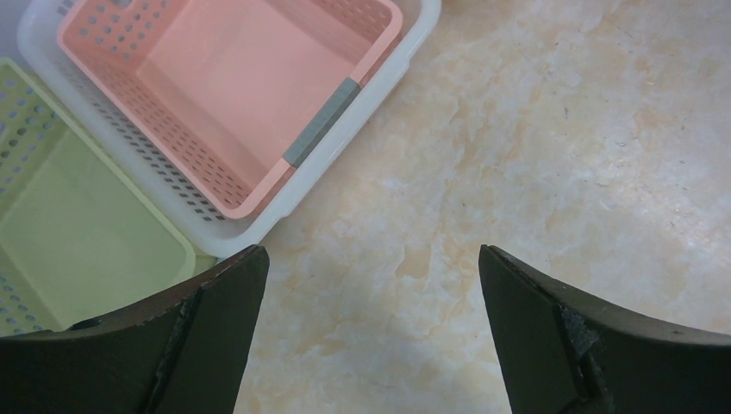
Suppose the image were accidentally flipped top-to-bottom. On which side of centre would the pink container near (234, 77) then be, left or right?
left

Which of the image's two halves, right or left, should you print if you want the part of the basket near (95, 252) out of the print?
right

